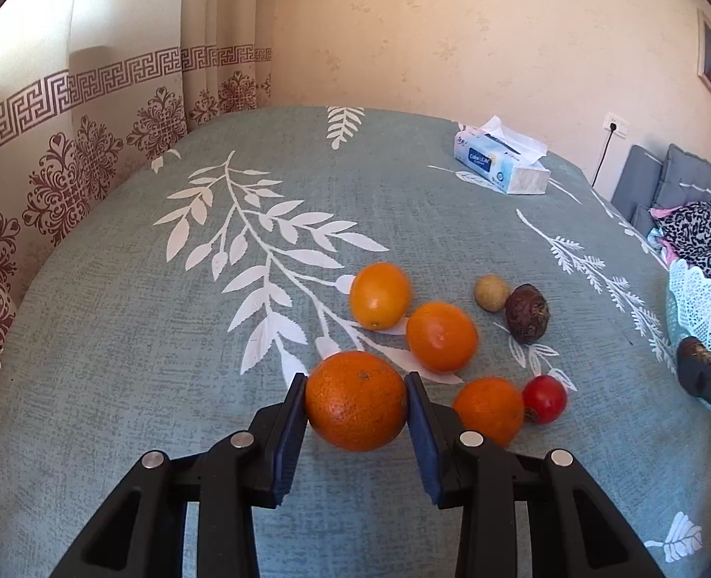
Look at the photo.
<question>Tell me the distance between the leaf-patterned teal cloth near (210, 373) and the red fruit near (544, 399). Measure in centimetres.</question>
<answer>18.5 cm</answer>
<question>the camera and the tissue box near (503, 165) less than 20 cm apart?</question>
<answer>no</answer>
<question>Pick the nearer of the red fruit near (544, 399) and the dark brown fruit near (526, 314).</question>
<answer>the red fruit</answer>
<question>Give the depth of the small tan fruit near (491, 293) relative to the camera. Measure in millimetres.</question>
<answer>196 mm</answer>
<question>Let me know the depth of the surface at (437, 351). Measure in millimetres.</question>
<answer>155 mm</answer>
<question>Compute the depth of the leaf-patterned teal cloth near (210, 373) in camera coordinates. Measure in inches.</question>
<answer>6.0 in</answer>
